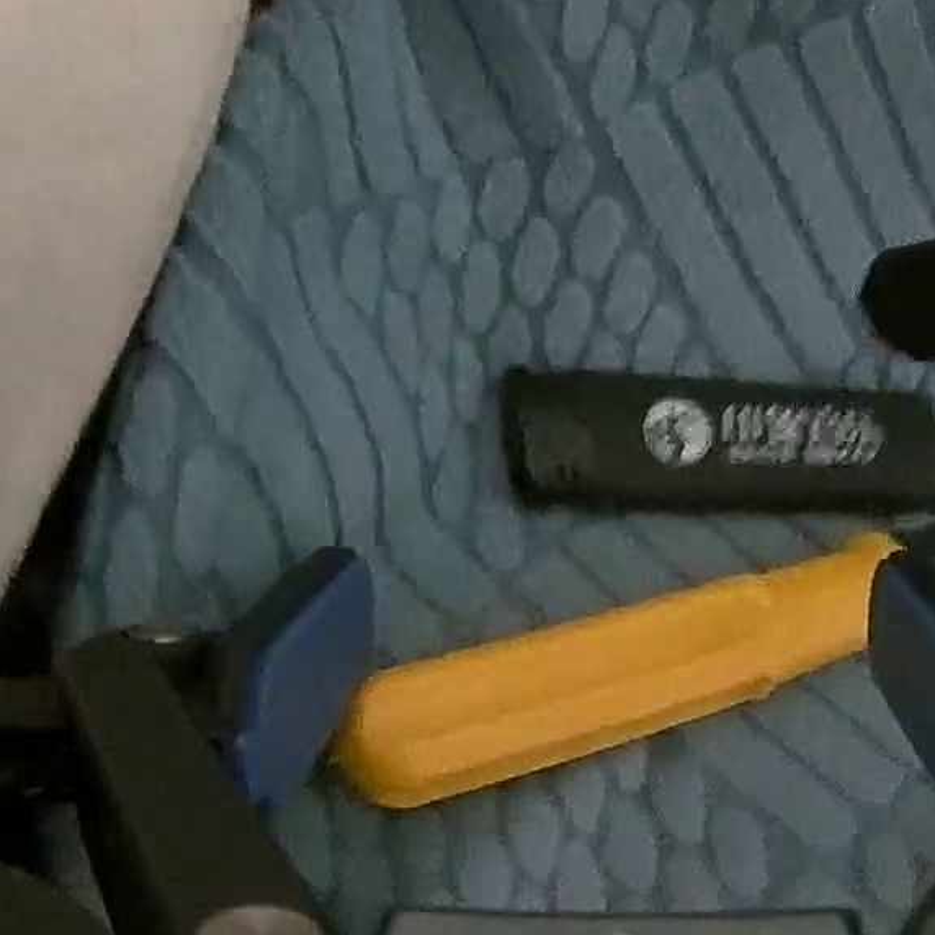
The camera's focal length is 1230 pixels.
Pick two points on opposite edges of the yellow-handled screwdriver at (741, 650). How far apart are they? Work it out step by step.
Physical span ≈ 1.9 cm
Edges: (721, 578), (755, 698)
Span in the image = √((755 - 721)² + (698 - 578)²) = 125 px
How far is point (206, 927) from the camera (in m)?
0.060
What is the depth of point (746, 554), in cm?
20.0
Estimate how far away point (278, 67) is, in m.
0.166
